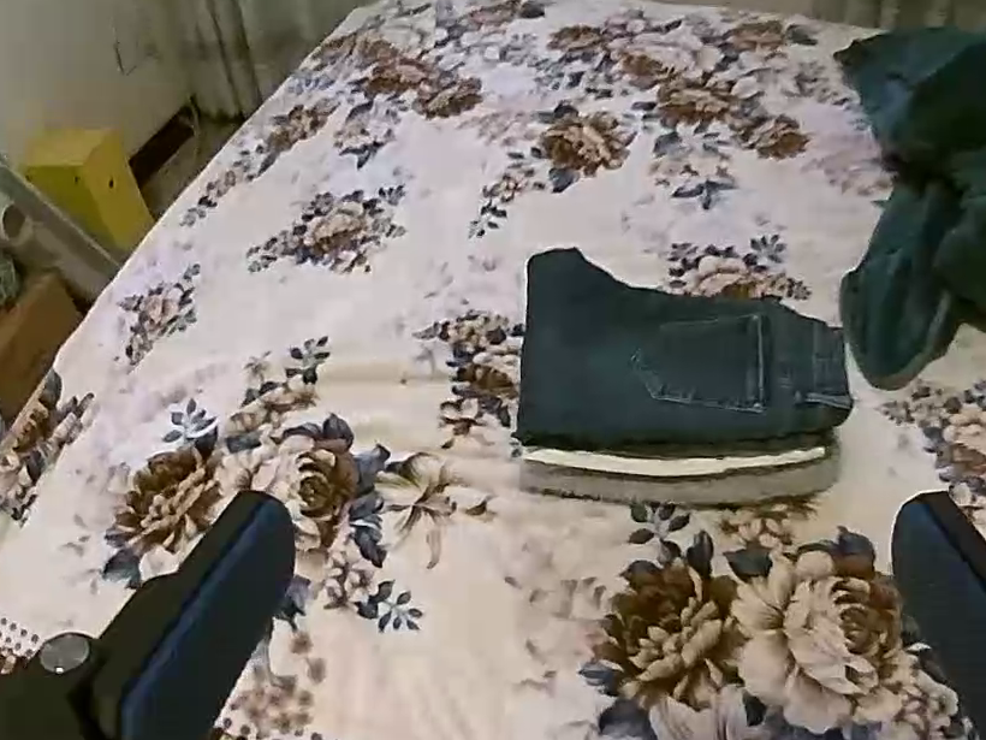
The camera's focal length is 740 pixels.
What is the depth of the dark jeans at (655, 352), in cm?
76.7
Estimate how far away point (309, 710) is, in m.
0.60
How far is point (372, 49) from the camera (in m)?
1.59
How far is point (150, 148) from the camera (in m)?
2.26
